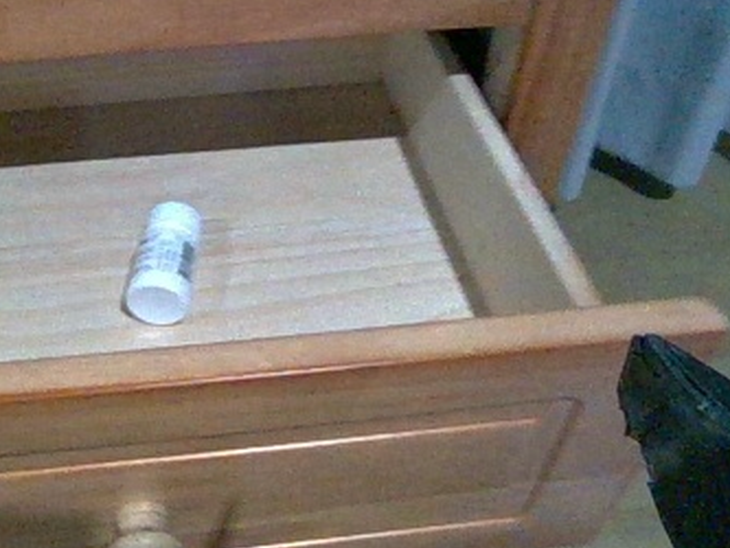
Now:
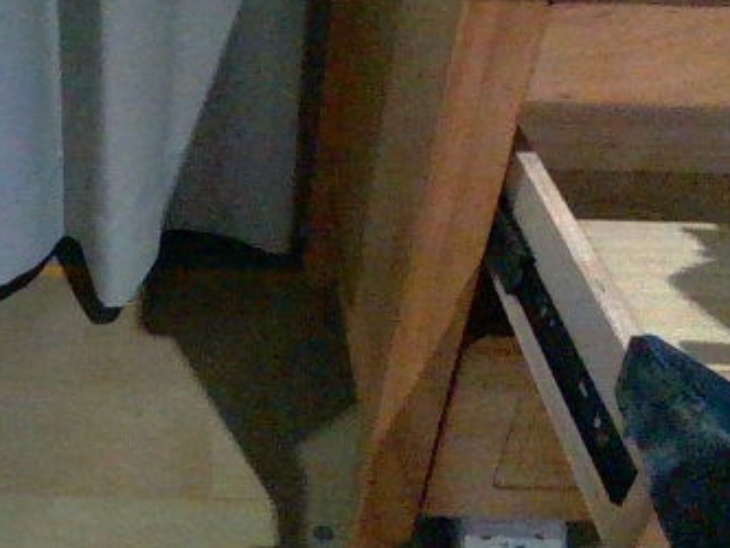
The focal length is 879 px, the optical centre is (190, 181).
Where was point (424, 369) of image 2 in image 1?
hidden
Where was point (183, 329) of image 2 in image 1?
hidden
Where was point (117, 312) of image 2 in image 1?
hidden
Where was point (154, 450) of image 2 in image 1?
hidden
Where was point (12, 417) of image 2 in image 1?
out of view
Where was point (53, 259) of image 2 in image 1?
out of view
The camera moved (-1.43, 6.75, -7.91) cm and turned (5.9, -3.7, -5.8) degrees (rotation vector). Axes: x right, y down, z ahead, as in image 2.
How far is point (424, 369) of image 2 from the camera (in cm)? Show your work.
Same point in image 1: hidden, so can't triangulate
Depth by eye ≈ 48.9 cm
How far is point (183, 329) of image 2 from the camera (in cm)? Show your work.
Same point in image 1: hidden, so can't triangulate
Depth by eye ≈ 86.1 cm
